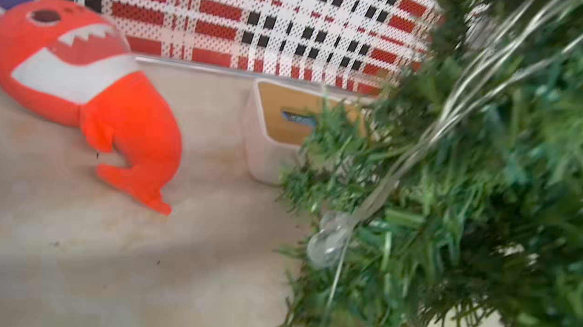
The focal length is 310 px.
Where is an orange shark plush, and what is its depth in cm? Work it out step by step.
Location: (60, 59)
Endpoints: (62, 123), (129, 49)
Size in the image = sqrt((129 - 62)^2 + (123 - 49)^2) = 100 px
Physical size ≈ 8.9 cm
Depth = focal length * physical size / size in the image = 310 * 8.9 / 100 = 27.6 cm
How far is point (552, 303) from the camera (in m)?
0.13
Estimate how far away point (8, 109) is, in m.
0.31
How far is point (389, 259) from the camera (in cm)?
15.5
